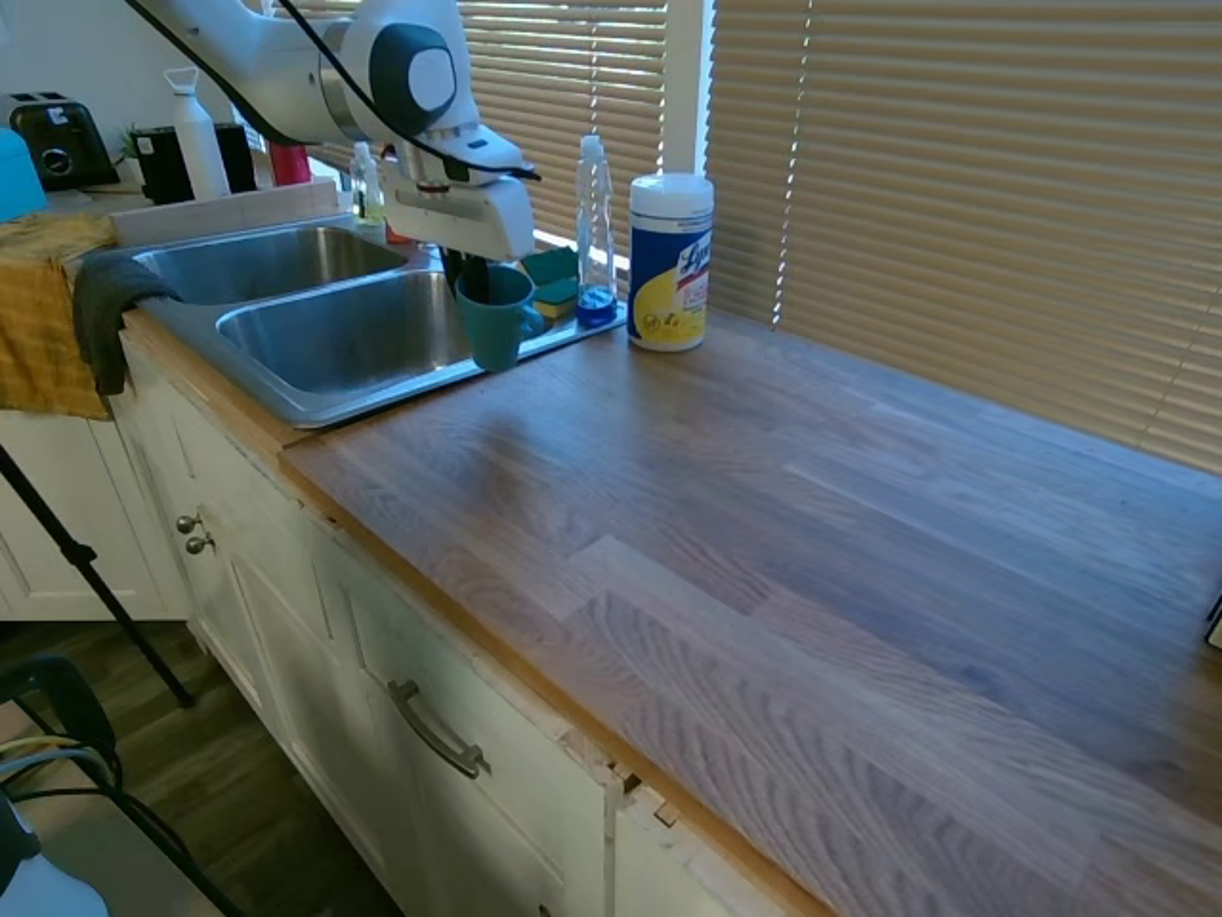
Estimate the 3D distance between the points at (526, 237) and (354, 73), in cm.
20.9
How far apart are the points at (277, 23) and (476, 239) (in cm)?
23.9
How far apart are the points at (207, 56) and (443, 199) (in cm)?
23.9
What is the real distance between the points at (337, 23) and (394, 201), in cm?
22.7
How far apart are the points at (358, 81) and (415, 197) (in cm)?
20.2
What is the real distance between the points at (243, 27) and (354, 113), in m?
0.102
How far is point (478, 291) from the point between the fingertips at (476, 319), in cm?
4.3
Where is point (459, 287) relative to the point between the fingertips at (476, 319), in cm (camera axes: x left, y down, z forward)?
1.4, -3.0, -3.0
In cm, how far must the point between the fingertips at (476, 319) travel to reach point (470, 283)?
5.6
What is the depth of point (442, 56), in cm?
63.4
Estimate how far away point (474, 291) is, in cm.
82.5
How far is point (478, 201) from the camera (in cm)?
72.9
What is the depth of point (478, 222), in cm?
74.5
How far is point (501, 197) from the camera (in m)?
0.712
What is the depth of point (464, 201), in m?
0.746
